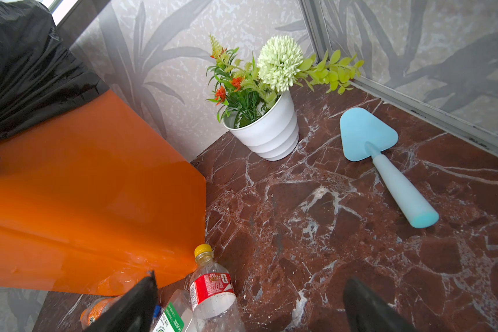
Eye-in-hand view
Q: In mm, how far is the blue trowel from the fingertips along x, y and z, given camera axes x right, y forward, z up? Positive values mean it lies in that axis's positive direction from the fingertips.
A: [194, 214, 107]
